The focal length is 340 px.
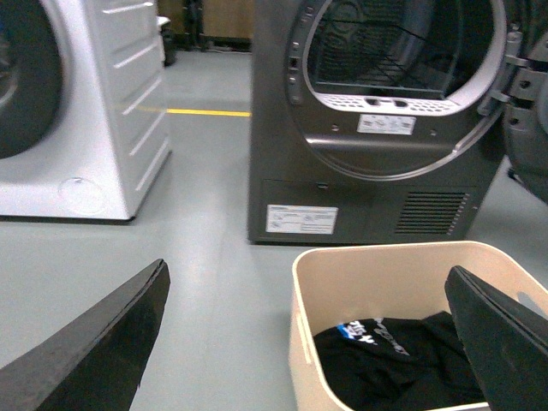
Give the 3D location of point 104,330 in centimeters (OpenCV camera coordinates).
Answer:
(-3.4, 2.4, 6.9)

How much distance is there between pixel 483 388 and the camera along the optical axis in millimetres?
86

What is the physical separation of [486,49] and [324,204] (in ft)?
1.661

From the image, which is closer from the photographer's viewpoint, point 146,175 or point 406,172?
point 406,172

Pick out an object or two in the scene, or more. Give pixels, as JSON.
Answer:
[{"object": "hamper", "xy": [302, 334]}]

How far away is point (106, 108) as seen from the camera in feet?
2.637

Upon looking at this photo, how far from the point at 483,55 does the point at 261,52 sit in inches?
20.39

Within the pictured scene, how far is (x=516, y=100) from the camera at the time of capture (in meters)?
0.727

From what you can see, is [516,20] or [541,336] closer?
[541,336]

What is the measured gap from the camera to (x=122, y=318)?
7.4 centimetres

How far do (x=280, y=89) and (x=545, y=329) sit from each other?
2.303 feet

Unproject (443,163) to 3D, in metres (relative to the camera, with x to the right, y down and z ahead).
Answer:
(0.408, -0.114, 0.813)

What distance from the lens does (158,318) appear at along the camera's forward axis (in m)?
0.093

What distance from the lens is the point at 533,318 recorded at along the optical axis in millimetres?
76

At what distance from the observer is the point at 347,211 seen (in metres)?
0.868

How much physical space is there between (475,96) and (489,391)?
83.6 centimetres

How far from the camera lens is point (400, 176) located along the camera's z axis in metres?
0.824

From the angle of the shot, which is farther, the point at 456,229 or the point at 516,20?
the point at 456,229
